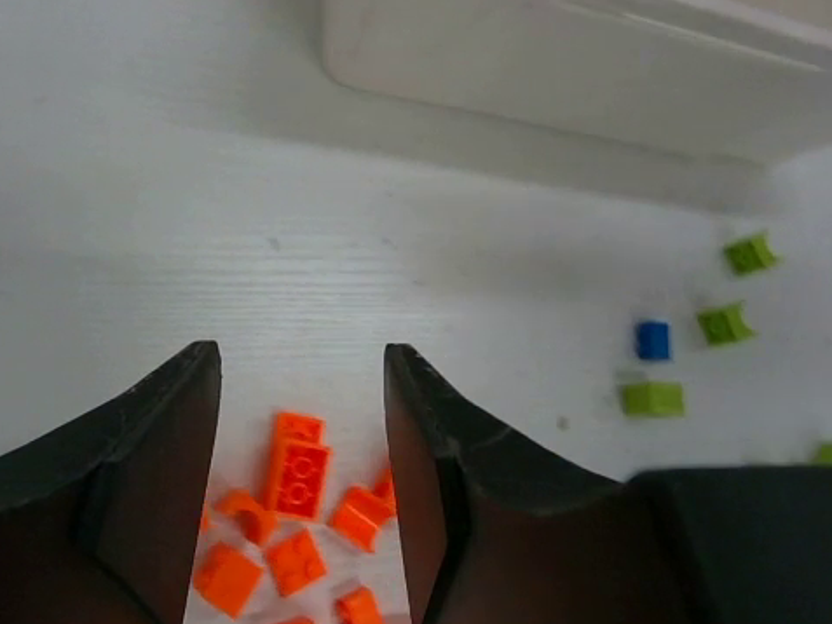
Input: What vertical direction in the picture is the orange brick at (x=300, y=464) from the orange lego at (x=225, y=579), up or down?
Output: Up
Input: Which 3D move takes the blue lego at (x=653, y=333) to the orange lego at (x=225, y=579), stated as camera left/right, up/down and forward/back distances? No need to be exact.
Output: Left 164 mm, down 66 mm and back 83 mm
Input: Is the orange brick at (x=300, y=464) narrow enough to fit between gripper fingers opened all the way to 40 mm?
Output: Yep
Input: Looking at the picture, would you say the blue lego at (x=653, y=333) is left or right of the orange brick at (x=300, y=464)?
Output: Right
